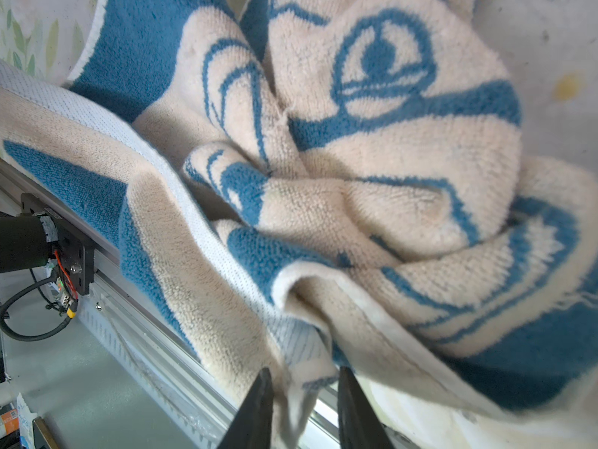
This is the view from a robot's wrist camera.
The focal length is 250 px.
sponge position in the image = Not in this picture.
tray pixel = Not in frame.
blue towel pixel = (379, 174)
